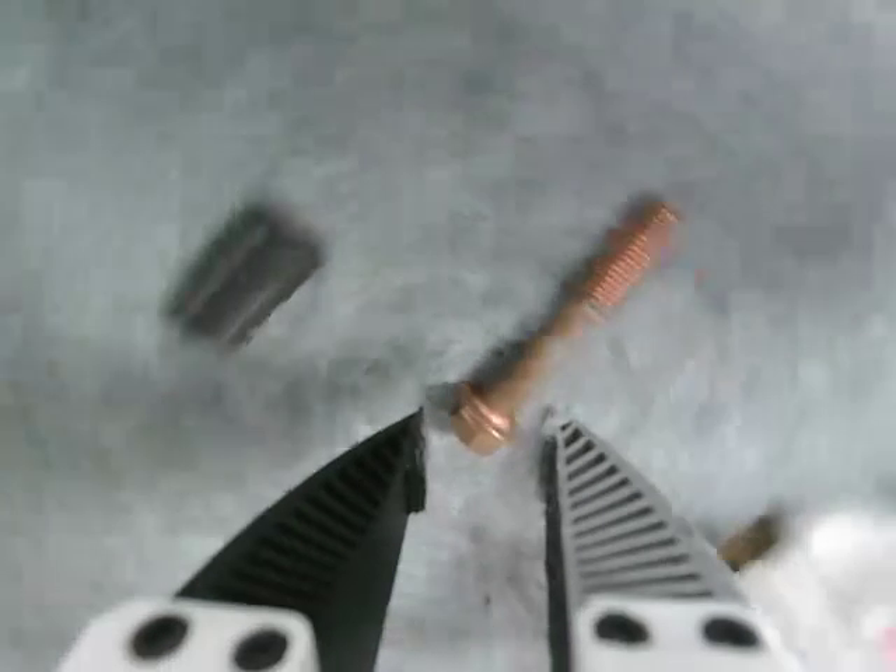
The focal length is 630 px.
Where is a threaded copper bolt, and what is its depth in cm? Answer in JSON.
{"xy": [483, 420], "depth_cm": 16.0}
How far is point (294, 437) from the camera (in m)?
0.172
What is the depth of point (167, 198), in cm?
13.9
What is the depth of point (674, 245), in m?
0.151
